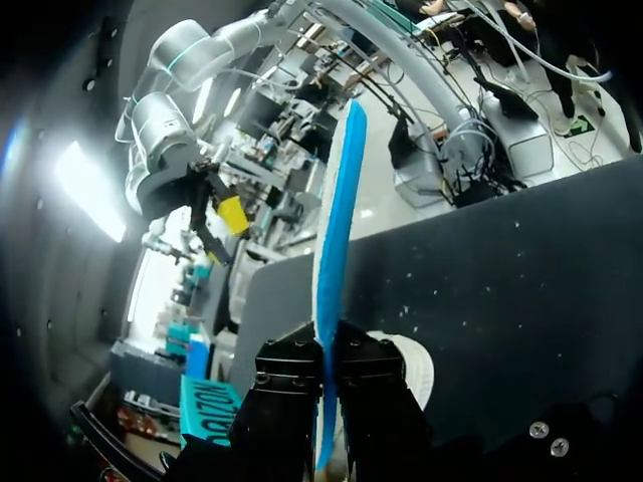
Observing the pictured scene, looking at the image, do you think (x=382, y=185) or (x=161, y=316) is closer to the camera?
(x=382, y=185)

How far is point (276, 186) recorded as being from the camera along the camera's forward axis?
215.0 centimetres

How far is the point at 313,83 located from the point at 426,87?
3.81 m

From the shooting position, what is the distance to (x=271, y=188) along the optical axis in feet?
7.64

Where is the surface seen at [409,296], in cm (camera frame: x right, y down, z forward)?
(8.0, 4.9, 20.4)

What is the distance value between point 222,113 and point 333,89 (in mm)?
3103

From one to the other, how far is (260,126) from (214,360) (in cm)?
215.7

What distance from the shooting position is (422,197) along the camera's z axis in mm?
939

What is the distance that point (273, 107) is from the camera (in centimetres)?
173.4

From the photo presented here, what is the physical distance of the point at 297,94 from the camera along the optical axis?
3.37 metres

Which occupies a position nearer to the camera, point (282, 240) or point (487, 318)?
point (487, 318)

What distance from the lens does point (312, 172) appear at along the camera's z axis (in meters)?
1.96

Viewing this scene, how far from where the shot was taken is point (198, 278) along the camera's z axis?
1808mm

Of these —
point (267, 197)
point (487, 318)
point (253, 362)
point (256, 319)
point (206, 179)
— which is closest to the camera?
point (487, 318)

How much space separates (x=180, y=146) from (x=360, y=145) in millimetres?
290

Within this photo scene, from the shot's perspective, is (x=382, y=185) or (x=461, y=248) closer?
(x=461, y=248)

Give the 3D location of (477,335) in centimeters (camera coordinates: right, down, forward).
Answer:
(11.9, 7.1, 13.2)

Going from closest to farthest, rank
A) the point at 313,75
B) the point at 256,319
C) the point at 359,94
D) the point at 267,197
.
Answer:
the point at 256,319 < the point at 267,197 < the point at 359,94 < the point at 313,75

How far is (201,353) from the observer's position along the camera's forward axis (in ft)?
3.45

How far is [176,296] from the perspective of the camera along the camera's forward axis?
4.19 metres

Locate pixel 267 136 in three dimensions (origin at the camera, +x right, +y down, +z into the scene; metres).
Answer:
(-0.683, -1.219, 1.989)

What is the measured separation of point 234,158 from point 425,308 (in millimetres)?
2183

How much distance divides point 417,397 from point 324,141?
7.062 feet
